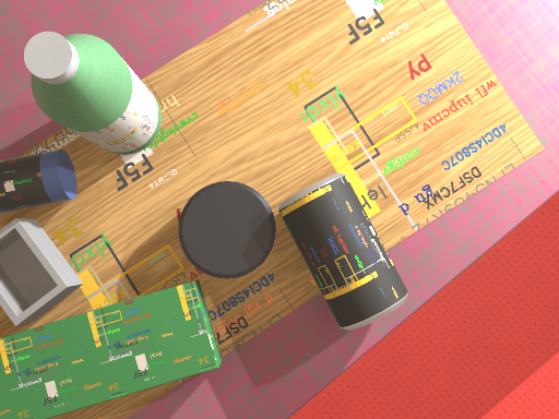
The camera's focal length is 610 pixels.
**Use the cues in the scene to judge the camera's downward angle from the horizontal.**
87 deg.

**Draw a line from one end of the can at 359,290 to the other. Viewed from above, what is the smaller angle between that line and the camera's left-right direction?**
62 deg.

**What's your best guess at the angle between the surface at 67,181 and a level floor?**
90 deg.

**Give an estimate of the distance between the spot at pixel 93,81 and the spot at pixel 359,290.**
25.7 cm.

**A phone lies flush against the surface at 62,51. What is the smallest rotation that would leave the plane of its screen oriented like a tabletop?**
0 deg.

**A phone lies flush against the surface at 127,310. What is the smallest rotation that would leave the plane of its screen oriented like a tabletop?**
0 deg.

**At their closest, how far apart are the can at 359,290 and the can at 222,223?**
0.5 cm.

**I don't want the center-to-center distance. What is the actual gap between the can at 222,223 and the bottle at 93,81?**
6.7 cm.

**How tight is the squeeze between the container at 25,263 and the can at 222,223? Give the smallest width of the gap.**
10.0 cm.

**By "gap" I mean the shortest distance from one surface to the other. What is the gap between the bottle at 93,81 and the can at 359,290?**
13.2 cm.

